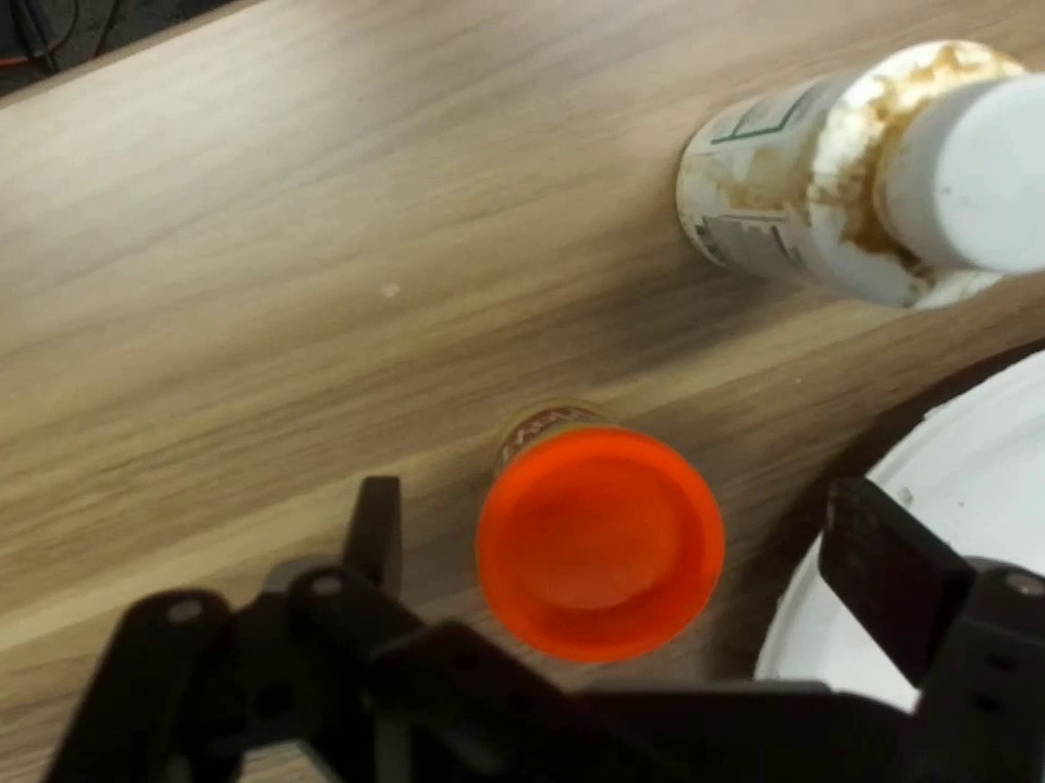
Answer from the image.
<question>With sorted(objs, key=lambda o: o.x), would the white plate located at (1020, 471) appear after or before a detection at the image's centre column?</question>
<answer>after</answer>
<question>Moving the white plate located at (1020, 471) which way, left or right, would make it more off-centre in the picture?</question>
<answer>right</answer>
